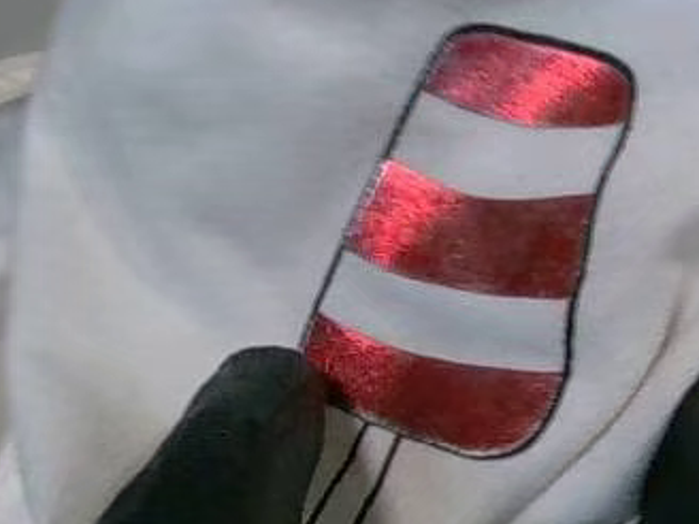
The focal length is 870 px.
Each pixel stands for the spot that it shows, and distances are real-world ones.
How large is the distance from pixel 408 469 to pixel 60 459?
0.170ft

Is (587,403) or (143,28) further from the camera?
(143,28)

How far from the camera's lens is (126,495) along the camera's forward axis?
0.072 m

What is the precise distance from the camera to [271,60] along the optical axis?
0.118 m

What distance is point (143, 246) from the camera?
0.134m

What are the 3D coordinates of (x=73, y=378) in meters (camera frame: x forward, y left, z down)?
(0.128, 0.040, 0.017)

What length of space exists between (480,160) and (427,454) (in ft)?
0.118

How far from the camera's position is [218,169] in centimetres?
12.6

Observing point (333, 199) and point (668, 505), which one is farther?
point (333, 199)

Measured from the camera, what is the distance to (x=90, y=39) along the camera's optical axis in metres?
0.135

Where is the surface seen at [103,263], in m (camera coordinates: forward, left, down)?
(0.136, 0.038, 0.000)

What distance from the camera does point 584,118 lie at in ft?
0.323

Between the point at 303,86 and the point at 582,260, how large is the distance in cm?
4.6

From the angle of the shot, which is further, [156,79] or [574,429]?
[156,79]

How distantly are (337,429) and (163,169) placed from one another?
50mm

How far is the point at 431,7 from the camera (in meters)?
0.109

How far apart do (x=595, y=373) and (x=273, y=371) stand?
1.35 inches

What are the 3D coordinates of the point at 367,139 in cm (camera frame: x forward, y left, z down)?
(11.5, -0.2, -1.6)

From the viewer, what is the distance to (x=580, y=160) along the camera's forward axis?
0.097 meters

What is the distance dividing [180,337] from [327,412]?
32 millimetres

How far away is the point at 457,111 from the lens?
10.8 centimetres
